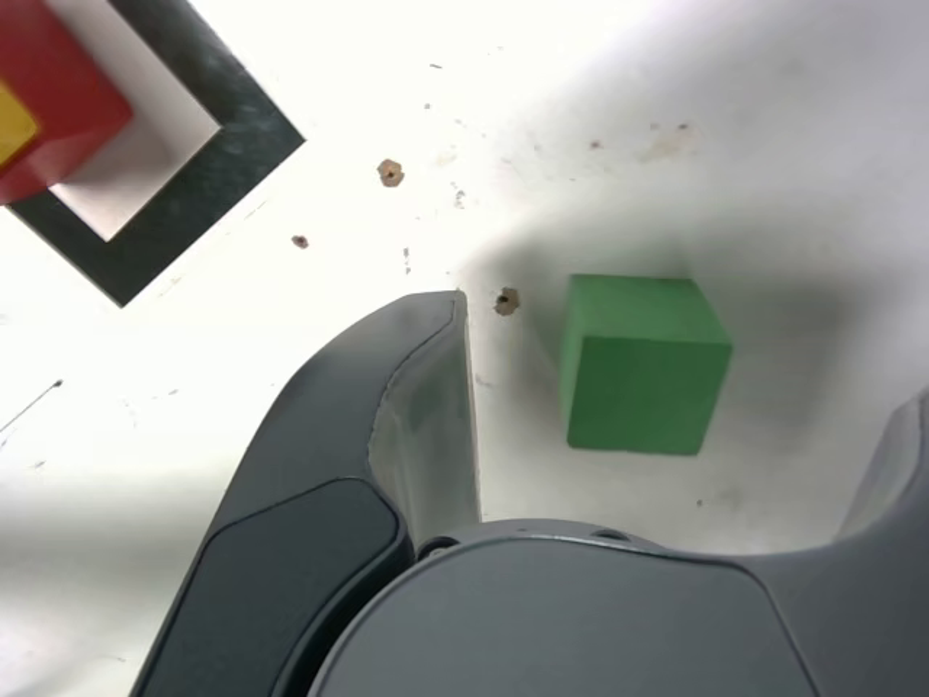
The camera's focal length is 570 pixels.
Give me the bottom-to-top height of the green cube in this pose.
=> 1.6 inches.
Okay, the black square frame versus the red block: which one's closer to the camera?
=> The red block.
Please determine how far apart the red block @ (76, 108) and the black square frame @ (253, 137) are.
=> 1.8 inches.
